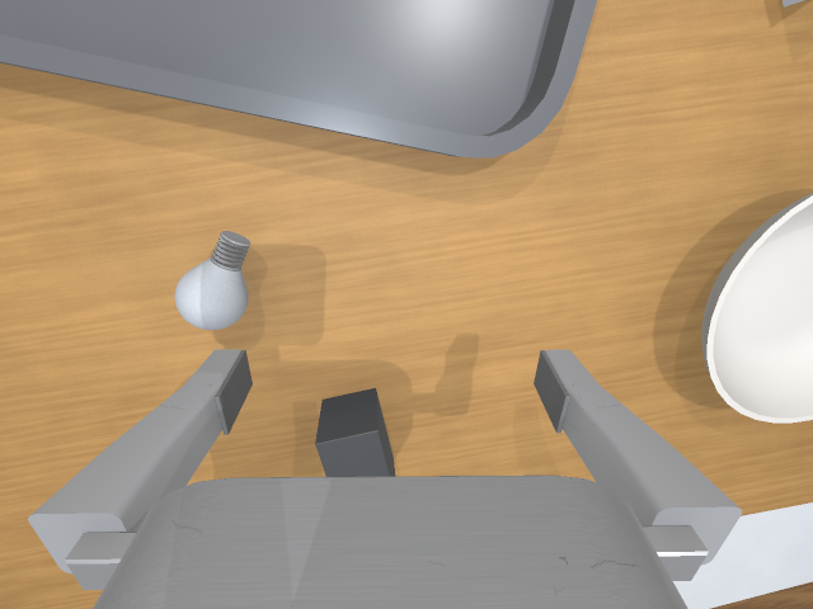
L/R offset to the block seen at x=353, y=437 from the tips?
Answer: left 1.8cm
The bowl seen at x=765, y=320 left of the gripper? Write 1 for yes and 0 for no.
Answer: 0
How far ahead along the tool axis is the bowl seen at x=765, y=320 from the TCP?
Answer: 7.0cm
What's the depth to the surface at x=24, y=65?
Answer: 12.7cm
